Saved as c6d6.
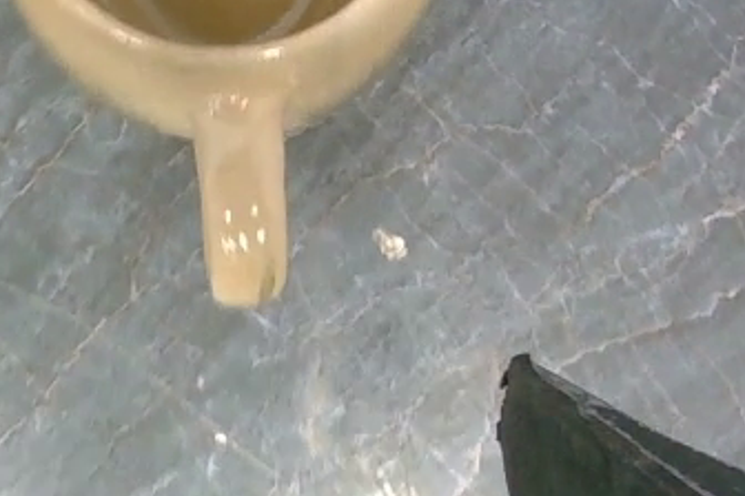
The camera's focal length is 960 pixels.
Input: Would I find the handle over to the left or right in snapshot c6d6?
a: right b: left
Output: b
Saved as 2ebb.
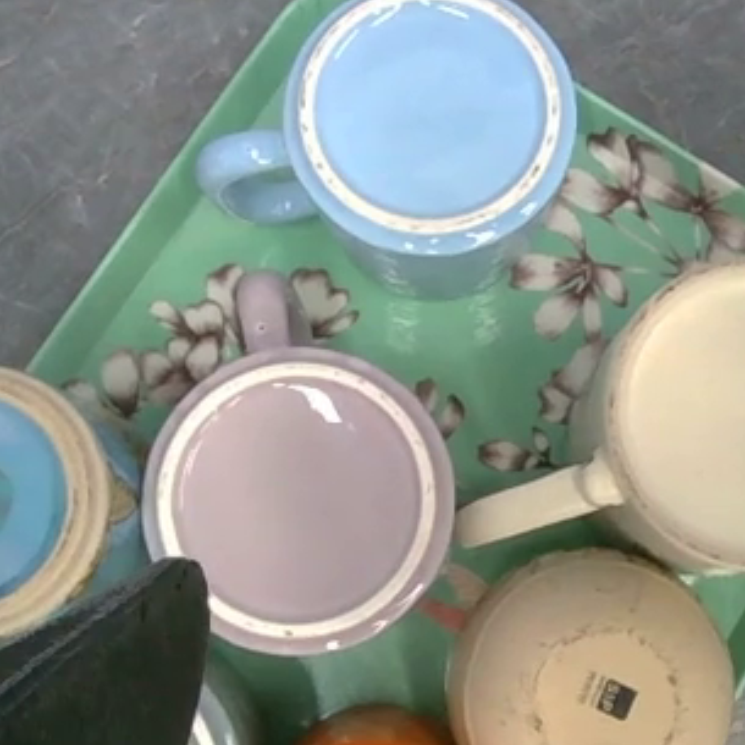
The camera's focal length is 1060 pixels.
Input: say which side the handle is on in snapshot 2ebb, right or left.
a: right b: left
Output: a
